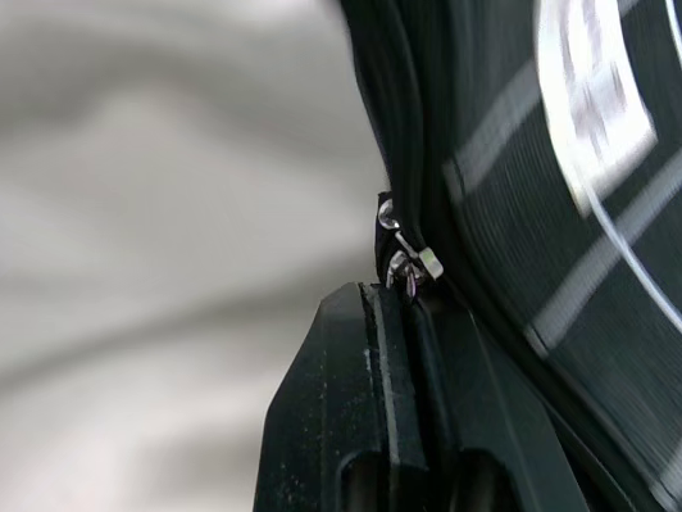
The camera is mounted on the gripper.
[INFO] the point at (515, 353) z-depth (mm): 84
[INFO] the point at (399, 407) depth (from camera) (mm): 62
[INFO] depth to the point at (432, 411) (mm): 61
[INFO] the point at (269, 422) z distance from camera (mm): 61
